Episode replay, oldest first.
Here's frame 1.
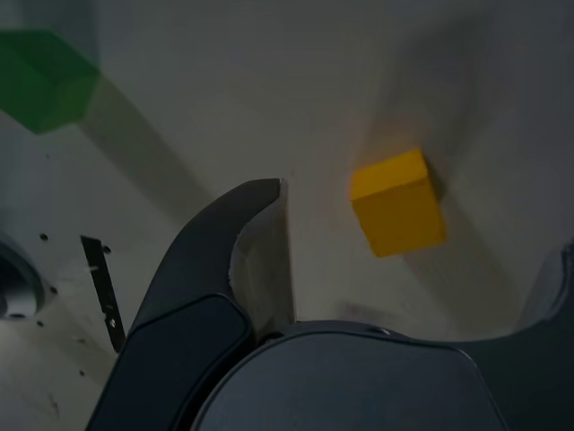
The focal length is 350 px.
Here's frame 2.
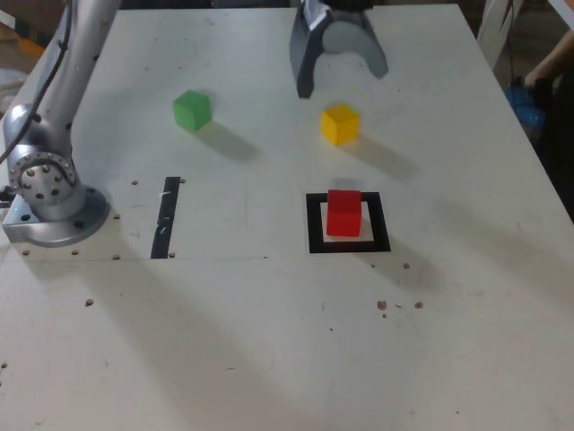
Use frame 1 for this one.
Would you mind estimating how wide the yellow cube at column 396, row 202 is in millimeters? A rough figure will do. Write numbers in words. forty-one millimetres
